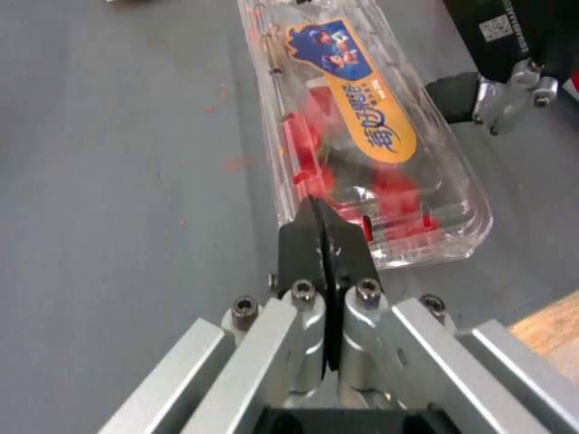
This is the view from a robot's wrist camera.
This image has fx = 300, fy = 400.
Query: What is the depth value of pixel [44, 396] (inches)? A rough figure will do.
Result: Around 5 inches.
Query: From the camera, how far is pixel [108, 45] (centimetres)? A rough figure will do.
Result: Pixel [108, 45] sits about 24 centimetres away.
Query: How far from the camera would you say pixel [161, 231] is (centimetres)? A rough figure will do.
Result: Pixel [161, 231] sits about 16 centimetres away.
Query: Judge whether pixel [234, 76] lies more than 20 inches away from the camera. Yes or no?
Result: No.
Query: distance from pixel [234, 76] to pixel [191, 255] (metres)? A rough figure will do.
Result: 0.13 metres or so.
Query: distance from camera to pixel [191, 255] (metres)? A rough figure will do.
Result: Roughly 0.16 metres from the viewpoint.
